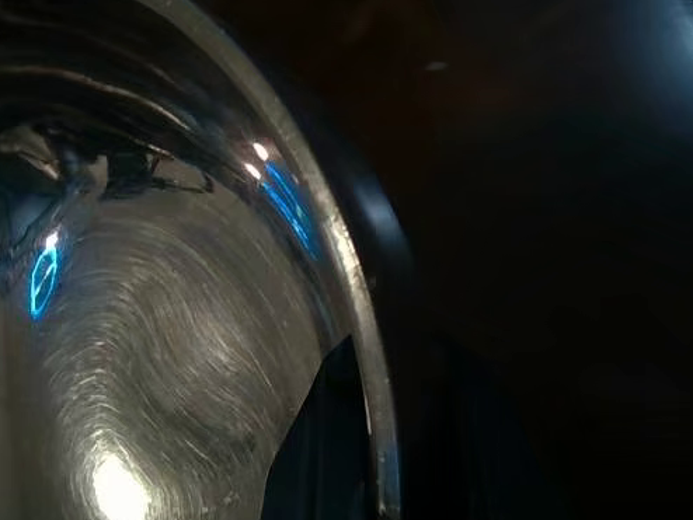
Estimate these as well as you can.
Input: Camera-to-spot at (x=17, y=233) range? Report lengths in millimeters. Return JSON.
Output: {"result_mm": 151}
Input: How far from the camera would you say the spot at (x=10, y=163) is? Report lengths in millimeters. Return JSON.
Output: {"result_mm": 145}
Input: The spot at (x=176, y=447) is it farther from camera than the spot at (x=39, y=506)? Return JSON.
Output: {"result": false}
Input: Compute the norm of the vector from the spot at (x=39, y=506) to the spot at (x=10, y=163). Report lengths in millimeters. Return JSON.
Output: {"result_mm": 94}
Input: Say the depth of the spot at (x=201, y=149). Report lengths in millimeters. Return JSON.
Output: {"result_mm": 123}
